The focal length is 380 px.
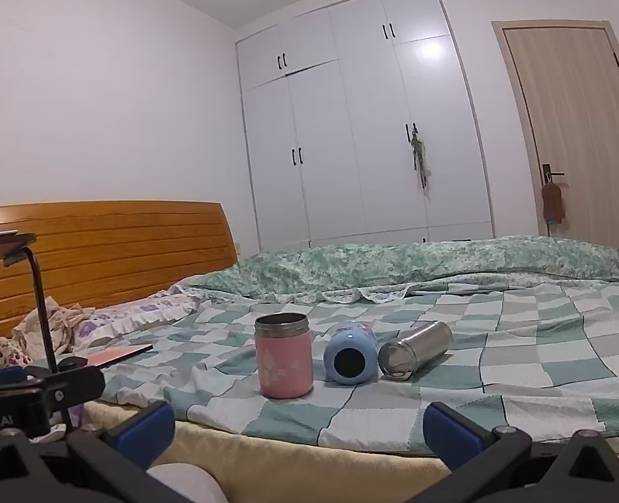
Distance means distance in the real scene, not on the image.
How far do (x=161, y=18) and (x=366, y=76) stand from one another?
1494 millimetres

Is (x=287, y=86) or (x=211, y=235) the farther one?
(x=287, y=86)

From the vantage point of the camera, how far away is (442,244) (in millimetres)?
1339

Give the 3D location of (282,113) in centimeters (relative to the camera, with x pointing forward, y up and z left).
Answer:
(277.5, 106.2, 19.8)

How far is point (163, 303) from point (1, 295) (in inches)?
26.65

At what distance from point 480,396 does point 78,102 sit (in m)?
2.095

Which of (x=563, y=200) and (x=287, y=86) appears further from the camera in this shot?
(x=287, y=86)

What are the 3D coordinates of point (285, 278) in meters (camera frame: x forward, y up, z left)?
(1.536, -0.107, 0.098)

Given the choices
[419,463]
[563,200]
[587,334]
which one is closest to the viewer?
[419,463]

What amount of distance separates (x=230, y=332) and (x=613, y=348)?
34.85 inches

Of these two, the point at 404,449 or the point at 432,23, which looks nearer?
the point at 404,449

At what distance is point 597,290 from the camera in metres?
0.830

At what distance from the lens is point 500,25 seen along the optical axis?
1.998 m

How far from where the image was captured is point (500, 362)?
518 millimetres

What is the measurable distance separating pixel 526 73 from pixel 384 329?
2156mm

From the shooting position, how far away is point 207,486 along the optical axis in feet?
1.131

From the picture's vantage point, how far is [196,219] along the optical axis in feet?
7.451

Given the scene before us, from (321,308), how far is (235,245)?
159.1 centimetres

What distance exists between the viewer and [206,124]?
253.3 centimetres

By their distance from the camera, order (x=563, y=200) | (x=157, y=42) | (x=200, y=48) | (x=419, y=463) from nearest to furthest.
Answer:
(x=419, y=463) < (x=563, y=200) < (x=157, y=42) < (x=200, y=48)

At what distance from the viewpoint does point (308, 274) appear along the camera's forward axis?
1.512 m

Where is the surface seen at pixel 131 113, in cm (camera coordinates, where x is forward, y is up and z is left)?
(194.1, 83.5, 100.8)

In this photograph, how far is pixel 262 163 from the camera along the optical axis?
9.476 ft
